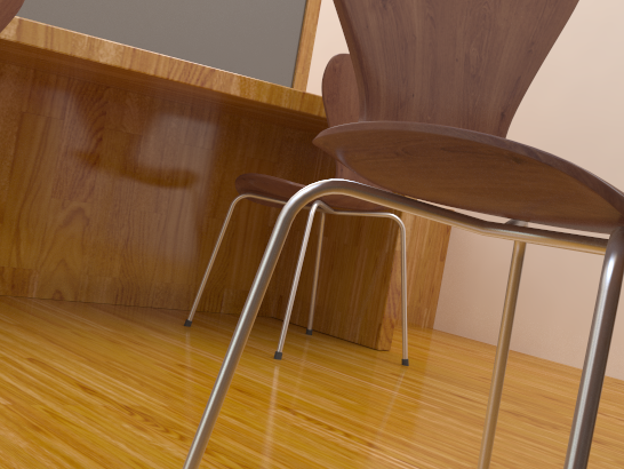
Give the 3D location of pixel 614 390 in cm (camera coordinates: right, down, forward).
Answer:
(79, 41, 273)

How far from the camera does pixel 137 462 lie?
3.95ft

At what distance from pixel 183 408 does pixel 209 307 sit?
4.34 ft

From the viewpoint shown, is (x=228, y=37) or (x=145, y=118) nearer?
(x=145, y=118)

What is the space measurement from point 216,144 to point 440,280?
1102 mm

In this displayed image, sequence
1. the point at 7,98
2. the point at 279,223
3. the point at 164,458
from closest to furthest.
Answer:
the point at 279,223, the point at 164,458, the point at 7,98

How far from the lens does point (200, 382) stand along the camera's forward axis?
1786 millimetres

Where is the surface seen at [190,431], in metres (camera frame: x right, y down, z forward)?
(-0.17, 0.28, 1.41)

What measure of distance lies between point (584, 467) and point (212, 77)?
5.78 ft

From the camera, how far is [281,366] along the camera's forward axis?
2131 mm

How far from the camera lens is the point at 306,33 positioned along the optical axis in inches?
119

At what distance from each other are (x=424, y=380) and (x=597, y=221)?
1.65m

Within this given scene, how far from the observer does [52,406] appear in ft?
4.60

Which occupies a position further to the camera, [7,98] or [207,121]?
[207,121]

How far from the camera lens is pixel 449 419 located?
6.16 feet

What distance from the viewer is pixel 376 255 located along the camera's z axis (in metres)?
2.72

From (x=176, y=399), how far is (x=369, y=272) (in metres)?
1.20

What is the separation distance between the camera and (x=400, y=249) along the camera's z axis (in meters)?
2.69

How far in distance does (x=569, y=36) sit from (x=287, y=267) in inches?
46.2

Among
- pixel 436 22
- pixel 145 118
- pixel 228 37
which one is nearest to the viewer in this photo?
pixel 436 22

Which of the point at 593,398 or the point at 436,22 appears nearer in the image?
the point at 593,398

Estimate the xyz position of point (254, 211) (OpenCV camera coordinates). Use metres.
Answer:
(-0.17, -0.07, 2.92)

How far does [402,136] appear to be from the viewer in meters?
0.67
